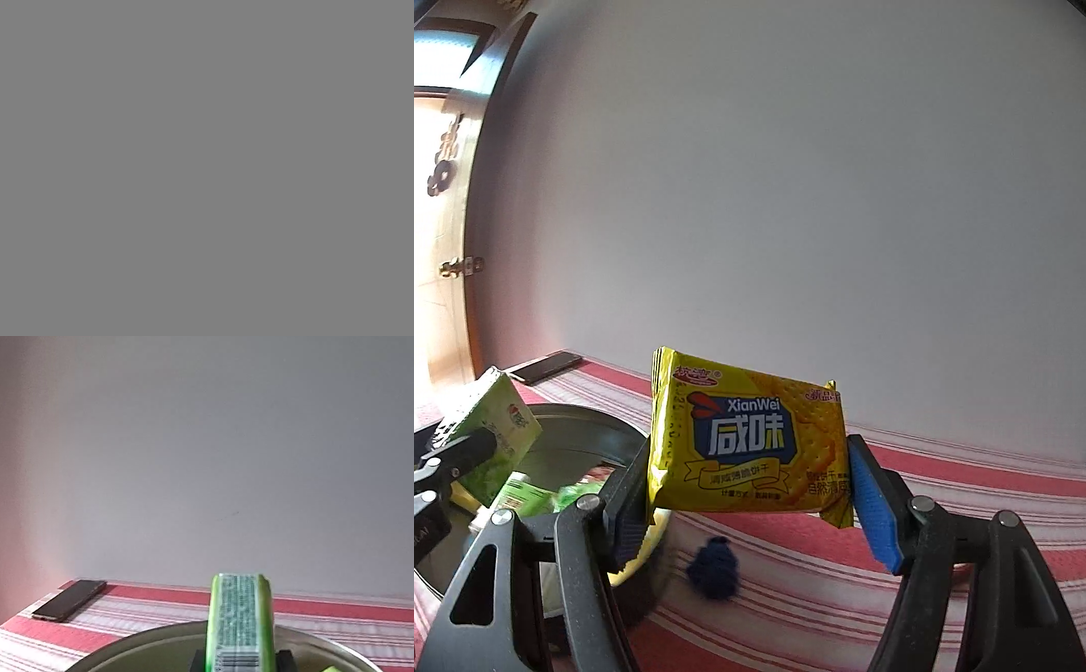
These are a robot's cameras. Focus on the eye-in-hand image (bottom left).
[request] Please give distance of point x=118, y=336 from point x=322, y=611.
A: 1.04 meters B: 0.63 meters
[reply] B
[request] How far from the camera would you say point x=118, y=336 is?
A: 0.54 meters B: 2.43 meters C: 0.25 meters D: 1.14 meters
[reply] A
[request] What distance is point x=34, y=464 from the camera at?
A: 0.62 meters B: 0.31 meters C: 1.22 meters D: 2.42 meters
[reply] A
